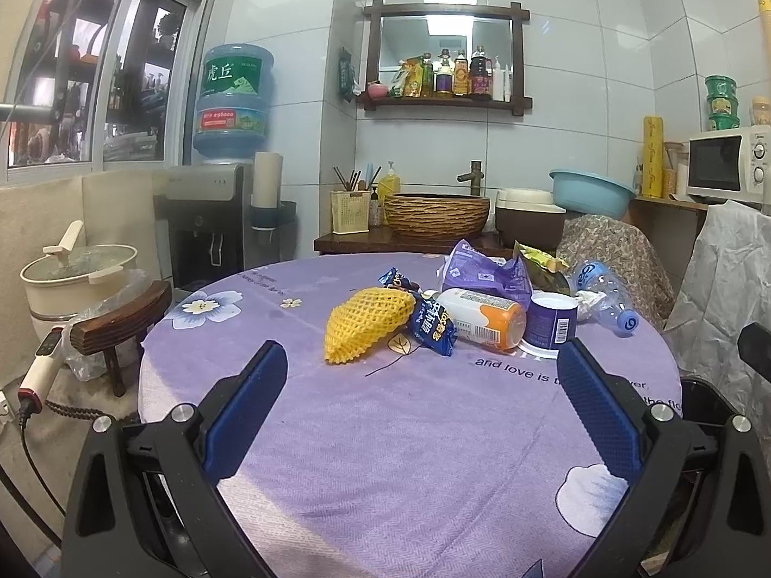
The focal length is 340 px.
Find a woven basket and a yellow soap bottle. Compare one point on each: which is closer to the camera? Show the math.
Woven basket: pixel (414, 215), depth ≈ 107.3 cm
Yellow soap bottle: pixel (389, 185), depth ≈ 140.1 cm
Depths: 107.3 < 140.1
Closer to the camera: woven basket
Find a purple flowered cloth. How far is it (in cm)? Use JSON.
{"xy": [455, 477], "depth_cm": 19.4}
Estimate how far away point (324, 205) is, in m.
1.147
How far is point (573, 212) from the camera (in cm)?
113.7
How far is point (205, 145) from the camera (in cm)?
87.5
